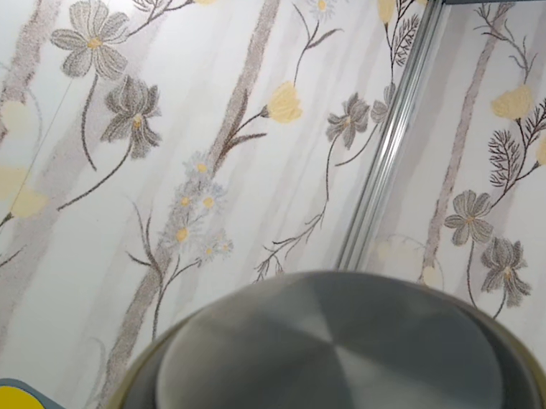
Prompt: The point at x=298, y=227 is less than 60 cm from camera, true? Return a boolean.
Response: false

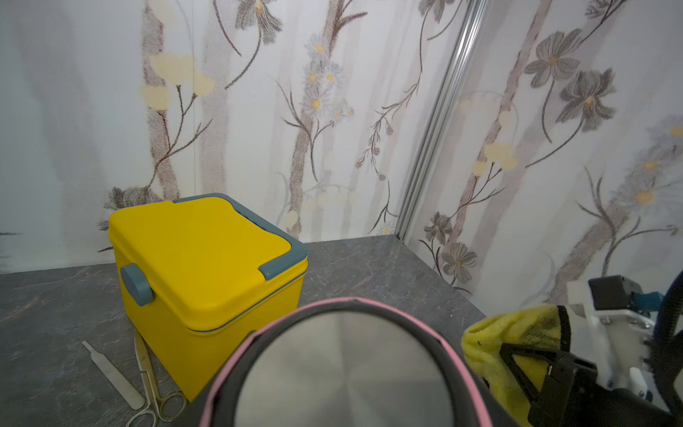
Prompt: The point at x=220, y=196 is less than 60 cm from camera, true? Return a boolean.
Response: true

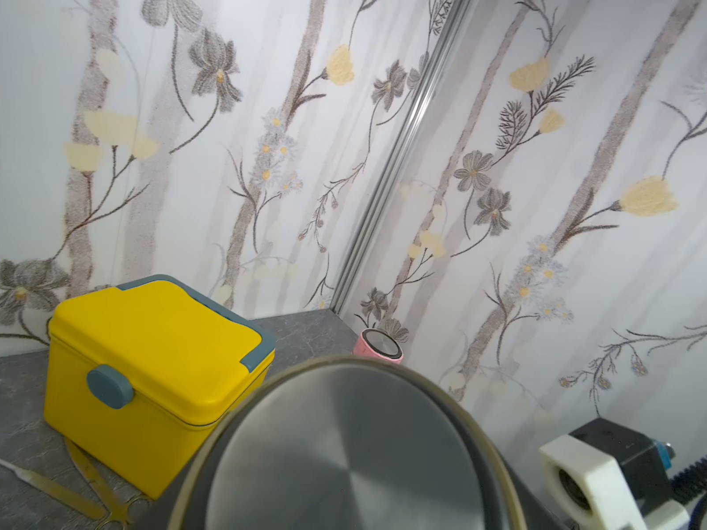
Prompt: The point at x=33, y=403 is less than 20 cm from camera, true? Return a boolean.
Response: false

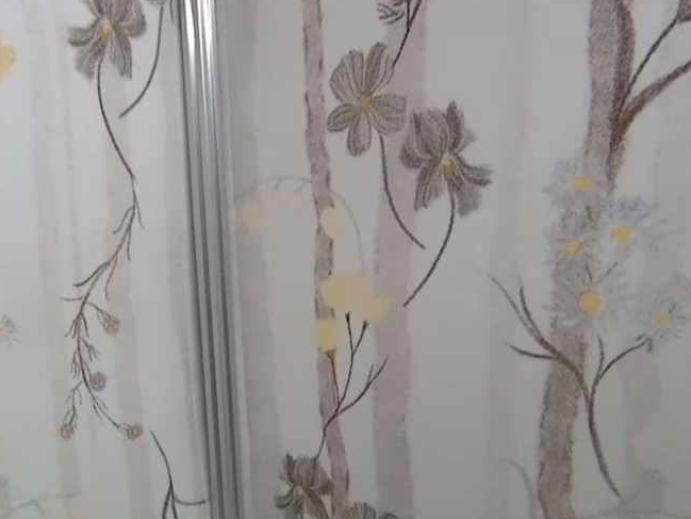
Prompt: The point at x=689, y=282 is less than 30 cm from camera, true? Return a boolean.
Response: false

